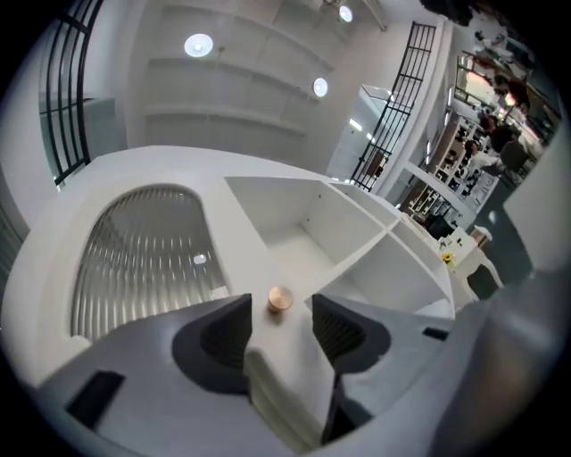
1. Where in the image do you see the small round copper-coloured knob, and how far from the camera (in mm)?
[280, 300], 104 mm
